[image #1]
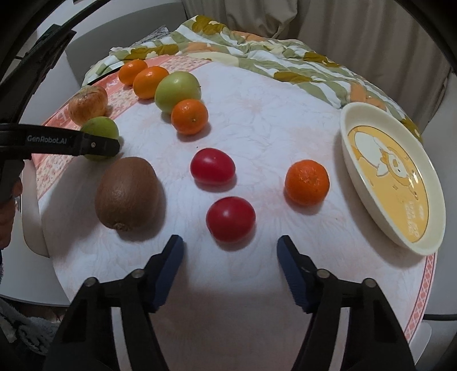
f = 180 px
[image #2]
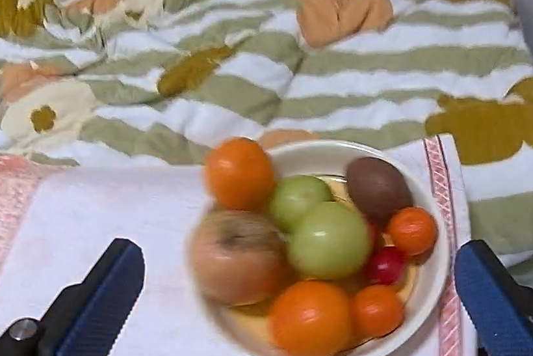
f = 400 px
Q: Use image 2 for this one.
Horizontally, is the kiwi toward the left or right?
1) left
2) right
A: 2)
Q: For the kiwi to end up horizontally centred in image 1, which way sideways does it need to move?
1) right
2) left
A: 1)
